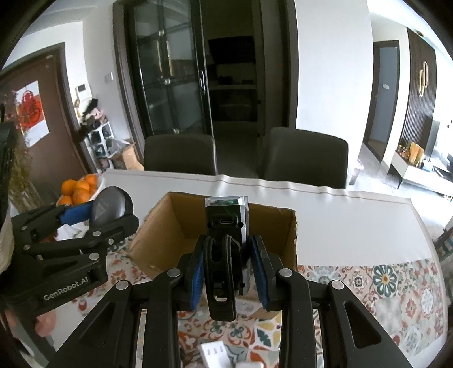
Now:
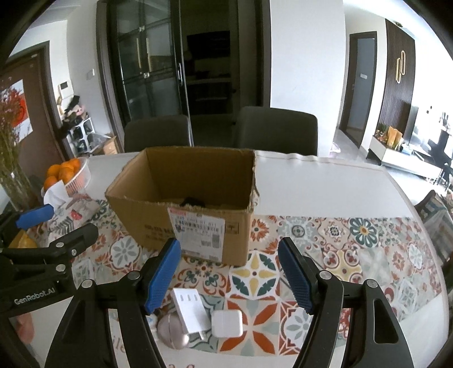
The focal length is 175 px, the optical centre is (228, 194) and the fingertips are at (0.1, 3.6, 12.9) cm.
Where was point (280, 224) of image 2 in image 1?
[307, 275]
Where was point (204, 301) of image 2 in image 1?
[229, 351]
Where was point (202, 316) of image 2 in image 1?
[226, 365]
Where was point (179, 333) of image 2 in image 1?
out of view
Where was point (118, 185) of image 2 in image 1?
[141, 239]
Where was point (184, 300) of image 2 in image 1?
[211, 354]
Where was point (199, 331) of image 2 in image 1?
out of view
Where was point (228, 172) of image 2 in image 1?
[264, 227]
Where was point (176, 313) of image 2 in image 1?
[202, 362]
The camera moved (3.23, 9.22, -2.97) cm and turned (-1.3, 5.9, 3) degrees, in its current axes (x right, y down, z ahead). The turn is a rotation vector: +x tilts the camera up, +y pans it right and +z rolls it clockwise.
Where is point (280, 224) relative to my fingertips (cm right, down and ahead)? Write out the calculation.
Same point in image 1: (307, 275)
Lens distortion: too large to triangulate
Depth by eye ~ 36.8 cm
Right of the camera ~ 11.2 cm
Down from the camera ~ 6.4 cm
Offset = (right, down, depth) - fingertips = (11.2, 6.4, 36.8) - (0.1, 3.6, 12.9) = (11.1, 2.8, 23.9) cm
Between the fingers? no
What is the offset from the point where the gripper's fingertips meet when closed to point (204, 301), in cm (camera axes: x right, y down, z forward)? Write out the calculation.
Same point in image 1: (229, 351)
Lens distortion: too large to triangulate
Depth by eye ~ 25.2 cm
Right of the camera ~ -4.1 cm
Down from the camera ~ 17.8 cm
Offset = (right, down, depth) - fingertips = (-4.1, 17.8, 25.2) - (0.1, 3.6, 12.9) = (-4.2, 14.2, 12.3) cm
Between the fingers? no
